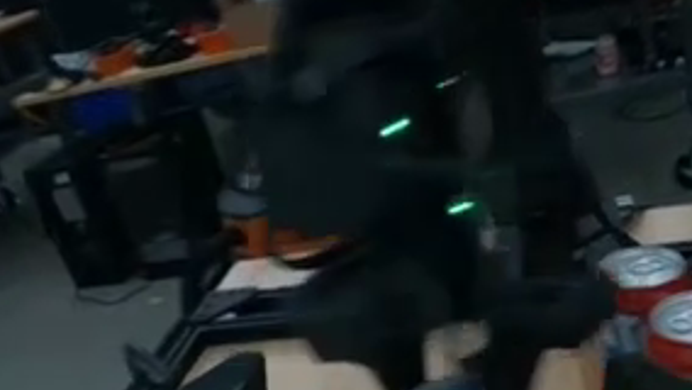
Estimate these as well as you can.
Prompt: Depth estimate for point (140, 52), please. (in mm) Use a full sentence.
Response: The camera sees point (140, 52) at a depth of 3136 millimeters.

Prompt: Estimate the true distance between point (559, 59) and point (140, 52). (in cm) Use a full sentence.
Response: Measured point to point, point (559, 59) and point (140, 52) are 168.6 centimeters apart.

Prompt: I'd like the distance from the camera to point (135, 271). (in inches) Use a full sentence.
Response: Looking through the camera, point (135, 271) is about 124.0 inches away.

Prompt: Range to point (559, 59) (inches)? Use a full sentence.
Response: Point (559, 59) appears at a camera distance of 129.5 inches.

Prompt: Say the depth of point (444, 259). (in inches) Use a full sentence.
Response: Point (444, 259) sits 13.8 inches from the camera.

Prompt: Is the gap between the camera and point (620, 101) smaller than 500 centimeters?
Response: Yes.

